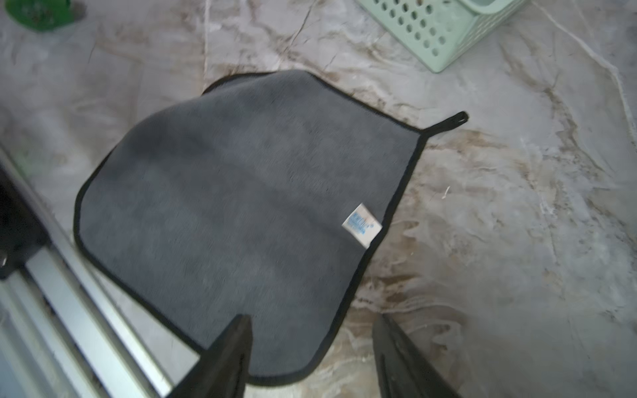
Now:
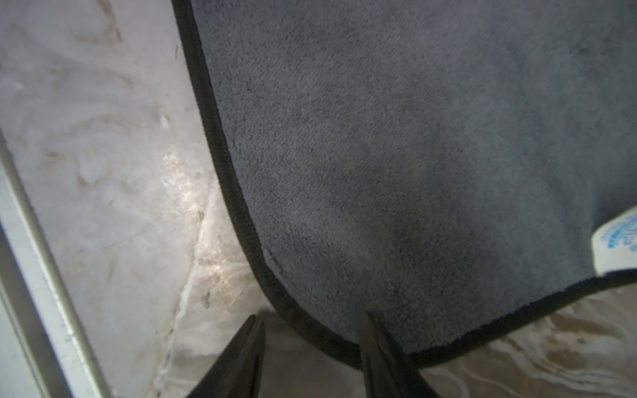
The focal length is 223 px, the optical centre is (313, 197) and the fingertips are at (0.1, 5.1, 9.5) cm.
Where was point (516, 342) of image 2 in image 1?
[367, 299]
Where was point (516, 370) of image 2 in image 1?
[372, 313]
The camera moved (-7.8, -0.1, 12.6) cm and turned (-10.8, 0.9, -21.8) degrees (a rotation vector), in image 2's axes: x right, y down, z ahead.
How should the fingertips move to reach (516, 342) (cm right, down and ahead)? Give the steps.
Same point in image 1: (367, 299)
Lens distortion: small
Corrected for the turn = (367, 299) rotated by (10.8, -0.9, 21.8) degrees = (329, 263)
Parallax in x = 329 - 516 = -187 px
Pixels from centre = 329 - 313 = 16 px
Depth = (focal length * move right - pixels from centre * move ahead) / parallax = (223 * (-7.8) - 16 * 12.6) / (-187) = (-1739.4 - 201.6) / (-187) = -1941 / (-187) = 10.4 cm
Right of the camera ≈ 9.5 cm
Down from the camera ≈ 6.3 cm
From the fingertips = (right, down, depth) - fingertips = (9.5, 6.3, 10.4) - (0.1, 5.1, 9.5) = (9.4, 1.2, 0.9) cm
Between the fingers? no
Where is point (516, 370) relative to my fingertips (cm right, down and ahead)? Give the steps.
Same point in image 1: (372, 313)
Lens distortion: small
Corrected for the turn = (372, 313) rotated by (10.8, -0.9, 21.8) degrees = (328, 276)
Parallax in x = 328 - 516 = -188 px
Pixels from centre = 328 - 313 = 15 px
Depth = (focal length * move right - pixels from centre * move ahead) / parallax = (223 * (-7.8) - 15 * 12.6) / (-188) = (-1739.4 - 189) / (-188) = -1928.4 / (-188) = 10.3 cm
Right of the camera ≈ 9.4 cm
Down from the camera ≈ 7.4 cm
From the fingertips = (right, down, depth) - fingertips = (9.4, 7.4, 10.3) - (0.1, 5.1, 9.5) = (9.3, 2.3, 0.8) cm
Between the fingers? no
